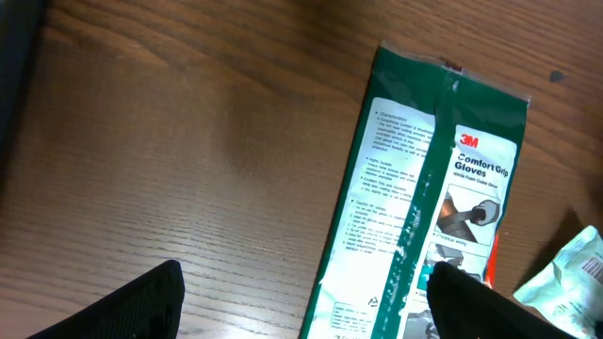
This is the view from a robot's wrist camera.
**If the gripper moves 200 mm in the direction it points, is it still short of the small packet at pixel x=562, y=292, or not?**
No

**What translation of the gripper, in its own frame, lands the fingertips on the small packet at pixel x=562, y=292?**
Right by 227 mm, then down by 142 mm, then forward by 122 mm

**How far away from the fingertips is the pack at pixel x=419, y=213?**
Roughly 166 mm

